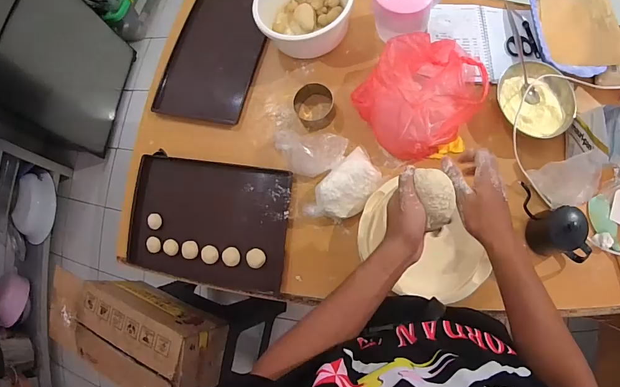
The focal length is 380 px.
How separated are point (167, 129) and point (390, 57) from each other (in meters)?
0.52

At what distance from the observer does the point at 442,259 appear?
0.67 metres

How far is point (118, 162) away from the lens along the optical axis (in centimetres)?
172.7

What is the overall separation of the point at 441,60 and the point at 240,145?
17.60 inches

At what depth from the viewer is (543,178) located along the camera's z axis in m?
0.62

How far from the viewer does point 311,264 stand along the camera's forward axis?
0.73 meters

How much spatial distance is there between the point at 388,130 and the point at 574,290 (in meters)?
0.51

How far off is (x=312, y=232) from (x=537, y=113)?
510mm

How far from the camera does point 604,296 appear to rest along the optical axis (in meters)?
0.60

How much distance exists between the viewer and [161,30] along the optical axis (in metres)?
1.80

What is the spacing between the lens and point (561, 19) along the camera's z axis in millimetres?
647

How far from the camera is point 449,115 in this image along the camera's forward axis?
669mm

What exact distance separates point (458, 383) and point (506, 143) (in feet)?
1.79

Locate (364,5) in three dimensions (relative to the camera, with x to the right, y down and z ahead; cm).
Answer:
(10.7, -42.7, 79.7)

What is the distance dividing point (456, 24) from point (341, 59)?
27.3 cm

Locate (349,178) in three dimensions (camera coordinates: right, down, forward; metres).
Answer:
(0.072, -0.028, 0.695)

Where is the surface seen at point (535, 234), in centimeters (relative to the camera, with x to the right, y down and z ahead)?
(42.1, 8.6, 63.6)

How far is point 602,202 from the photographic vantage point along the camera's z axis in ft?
2.04
